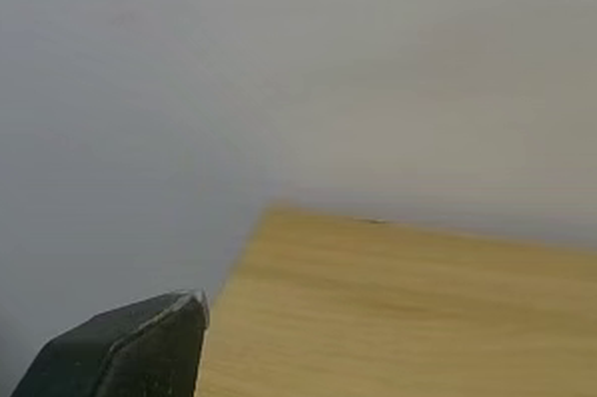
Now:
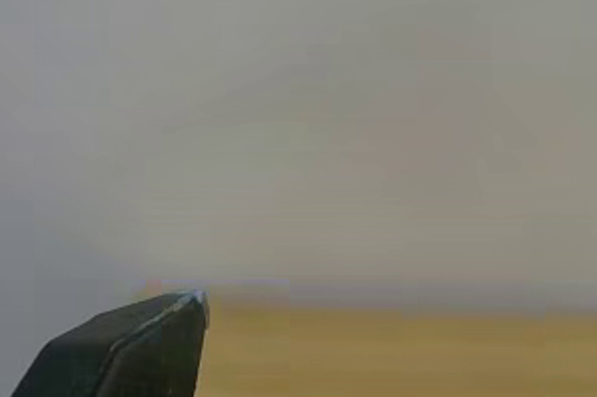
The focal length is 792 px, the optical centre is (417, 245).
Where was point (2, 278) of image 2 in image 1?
[153, 176]
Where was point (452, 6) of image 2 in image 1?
out of view
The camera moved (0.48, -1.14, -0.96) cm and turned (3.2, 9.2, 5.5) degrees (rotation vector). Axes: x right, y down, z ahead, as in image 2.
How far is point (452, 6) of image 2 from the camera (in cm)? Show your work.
Match in image 1: out of view, so can't triangulate
Depth by eye ≈ 22.4 cm
